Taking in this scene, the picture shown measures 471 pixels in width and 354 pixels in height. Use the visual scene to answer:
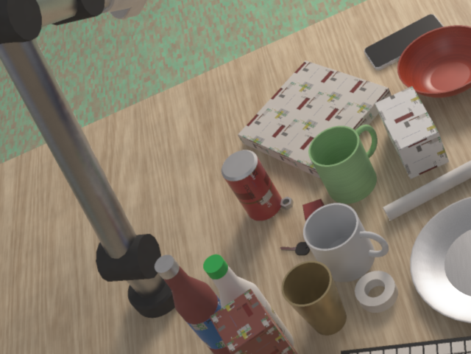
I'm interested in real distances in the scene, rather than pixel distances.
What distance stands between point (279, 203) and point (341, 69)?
0.334 m

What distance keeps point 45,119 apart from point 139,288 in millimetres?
345

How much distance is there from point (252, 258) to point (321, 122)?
0.285 meters

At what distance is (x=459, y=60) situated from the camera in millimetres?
1529

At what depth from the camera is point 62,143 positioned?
49.16 inches

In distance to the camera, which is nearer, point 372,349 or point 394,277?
point 372,349

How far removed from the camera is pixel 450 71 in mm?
1524

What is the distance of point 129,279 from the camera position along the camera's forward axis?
138.0cm

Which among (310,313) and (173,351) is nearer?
(310,313)

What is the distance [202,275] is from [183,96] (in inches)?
18.89

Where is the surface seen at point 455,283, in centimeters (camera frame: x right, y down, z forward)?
(32.1, 15.5, 124.7)

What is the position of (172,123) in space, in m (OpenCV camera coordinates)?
(-0.130, -0.110, 1.758)

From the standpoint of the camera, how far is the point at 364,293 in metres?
1.281

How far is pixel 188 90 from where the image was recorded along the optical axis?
180.8 cm

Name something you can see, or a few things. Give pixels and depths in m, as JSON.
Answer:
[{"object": "mug", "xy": [349, 172], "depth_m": 1.375}, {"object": "bowl", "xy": [438, 62], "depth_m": 1.547}]

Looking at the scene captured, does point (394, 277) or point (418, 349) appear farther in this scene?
point (394, 277)

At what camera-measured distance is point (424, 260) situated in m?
1.282

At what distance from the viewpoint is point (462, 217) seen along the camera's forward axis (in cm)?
130.5
